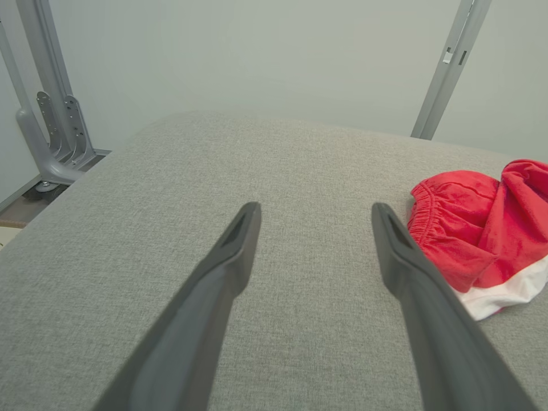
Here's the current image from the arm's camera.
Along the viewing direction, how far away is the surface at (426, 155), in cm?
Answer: around 41 cm
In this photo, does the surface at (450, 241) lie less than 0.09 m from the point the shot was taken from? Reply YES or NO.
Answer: NO
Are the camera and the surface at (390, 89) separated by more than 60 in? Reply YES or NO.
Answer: NO
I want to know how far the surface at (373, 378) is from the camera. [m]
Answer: around 0.18 m
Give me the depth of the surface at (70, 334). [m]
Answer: around 0.19 m
